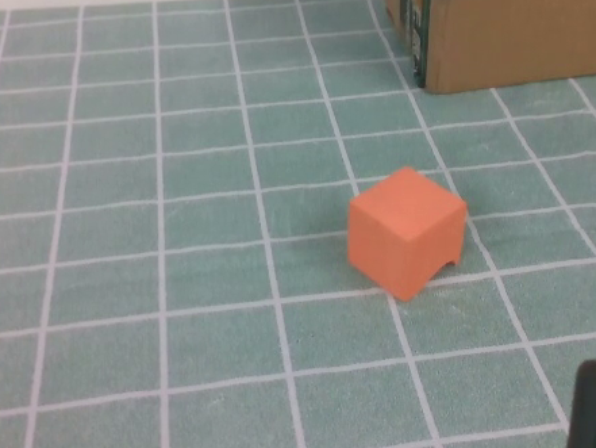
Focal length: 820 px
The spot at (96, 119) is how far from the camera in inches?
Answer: 18.5 in
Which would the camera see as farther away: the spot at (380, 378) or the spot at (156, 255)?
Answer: the spot at (156, 255)
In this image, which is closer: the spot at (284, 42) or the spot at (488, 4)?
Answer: the spot at (488, 4)
